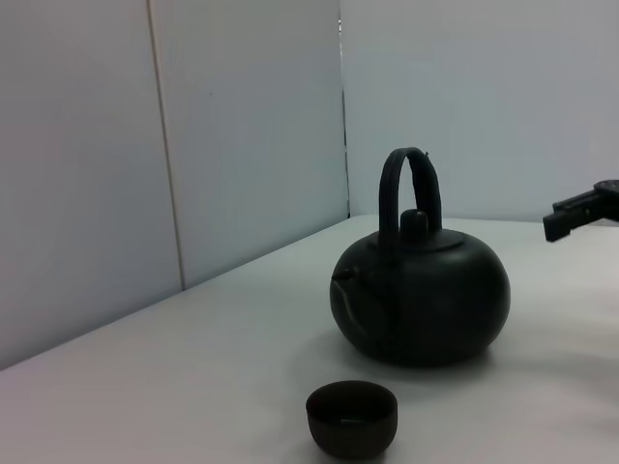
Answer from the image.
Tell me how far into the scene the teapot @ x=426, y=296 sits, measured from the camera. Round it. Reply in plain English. 0.39 metres or so.
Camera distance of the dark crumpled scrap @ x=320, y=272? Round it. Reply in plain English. I can't tell, because I don't see any dark crumpled scrap.
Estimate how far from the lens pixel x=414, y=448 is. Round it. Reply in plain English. 0.34 metres from the camera.
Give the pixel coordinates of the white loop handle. I can't tell, because I don't see any white loop handle.
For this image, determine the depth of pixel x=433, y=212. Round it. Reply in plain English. 0.46 metres, roughly.
